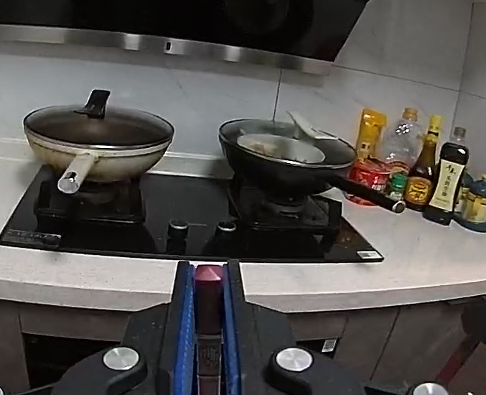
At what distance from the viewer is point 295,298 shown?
29.18 inches

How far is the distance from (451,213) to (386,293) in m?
0.491

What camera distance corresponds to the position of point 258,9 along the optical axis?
3.235 ft

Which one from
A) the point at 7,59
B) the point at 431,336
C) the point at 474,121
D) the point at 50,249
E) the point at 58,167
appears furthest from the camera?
the point at 474,121

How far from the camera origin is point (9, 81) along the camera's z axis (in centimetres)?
103.2

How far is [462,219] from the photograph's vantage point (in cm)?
117.6

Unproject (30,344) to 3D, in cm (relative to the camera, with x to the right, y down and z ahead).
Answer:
(-36.7, 26.7, 68.4)

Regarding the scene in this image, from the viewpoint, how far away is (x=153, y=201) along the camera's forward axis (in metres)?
0.992

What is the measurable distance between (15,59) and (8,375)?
788 millimetres

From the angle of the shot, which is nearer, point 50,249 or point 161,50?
point 50,249

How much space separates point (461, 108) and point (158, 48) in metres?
1.005

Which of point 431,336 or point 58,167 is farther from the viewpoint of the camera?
point 431,336

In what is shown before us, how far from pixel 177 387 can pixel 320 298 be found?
709 mm

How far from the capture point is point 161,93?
3.748ft

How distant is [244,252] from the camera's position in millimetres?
838

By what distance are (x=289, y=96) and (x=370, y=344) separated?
0.711m

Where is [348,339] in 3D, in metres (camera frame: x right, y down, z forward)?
(0.213, 0.287, 0.839)

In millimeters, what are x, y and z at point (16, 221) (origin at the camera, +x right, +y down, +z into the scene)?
(-432, 53, 767)

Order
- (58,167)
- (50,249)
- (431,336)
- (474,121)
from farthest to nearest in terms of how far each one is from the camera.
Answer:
(474,121) → (431,336) → (58,167) → (50,249)

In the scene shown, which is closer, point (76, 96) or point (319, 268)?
point (319, 268)

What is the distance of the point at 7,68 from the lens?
1017 millimetres

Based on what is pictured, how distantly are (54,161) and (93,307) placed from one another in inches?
11.75

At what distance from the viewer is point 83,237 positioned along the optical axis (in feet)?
2.541
